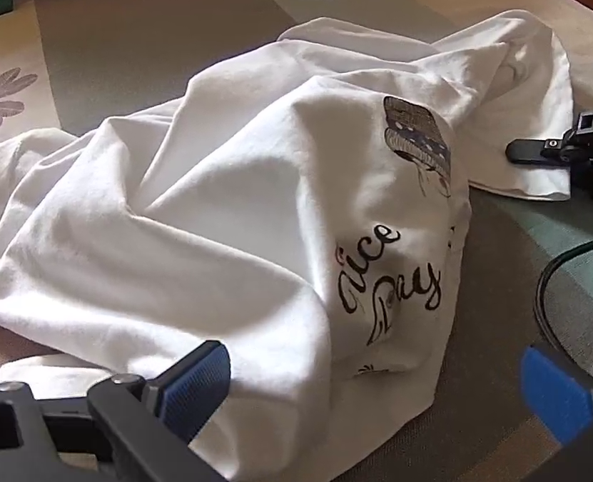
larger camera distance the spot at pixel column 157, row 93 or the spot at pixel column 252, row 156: spot at pixel column 157, row 93
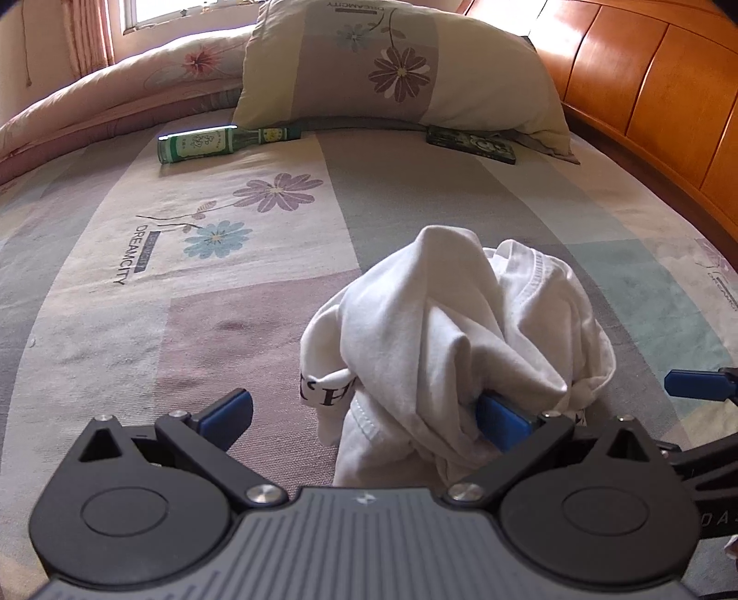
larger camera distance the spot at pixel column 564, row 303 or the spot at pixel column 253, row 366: spot at pixel column 253, row 366
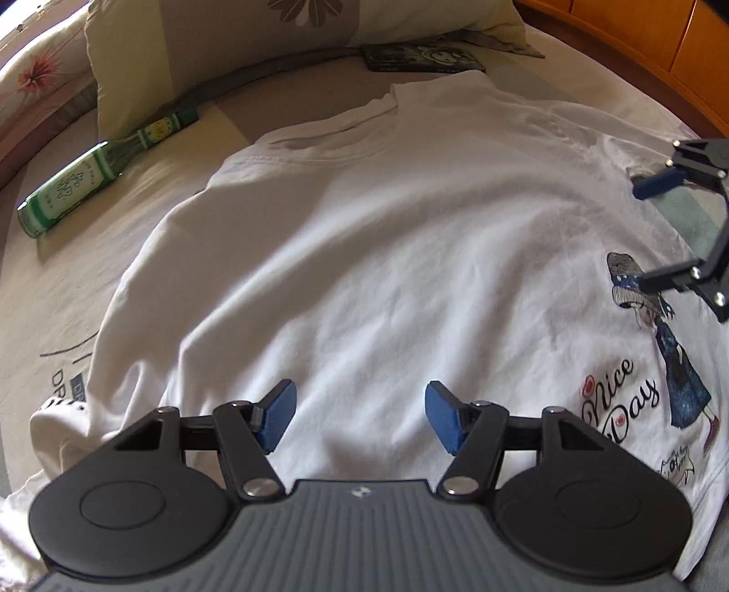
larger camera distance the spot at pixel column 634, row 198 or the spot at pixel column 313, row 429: spot at pixel column 634, row 198
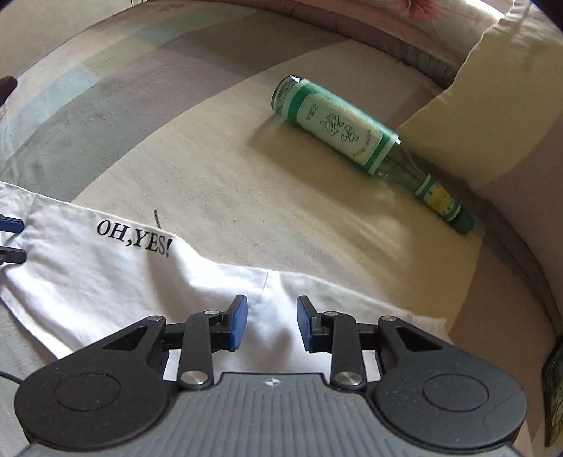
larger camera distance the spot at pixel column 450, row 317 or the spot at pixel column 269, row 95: spot at pixel column 269, row 95
